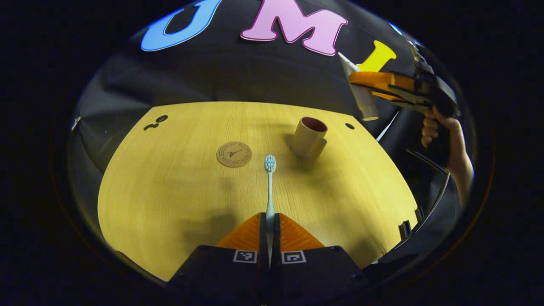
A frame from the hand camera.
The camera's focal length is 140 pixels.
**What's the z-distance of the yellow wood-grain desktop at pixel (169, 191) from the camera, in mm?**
220

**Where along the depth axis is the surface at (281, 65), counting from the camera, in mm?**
397

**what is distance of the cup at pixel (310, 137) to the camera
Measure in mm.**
313

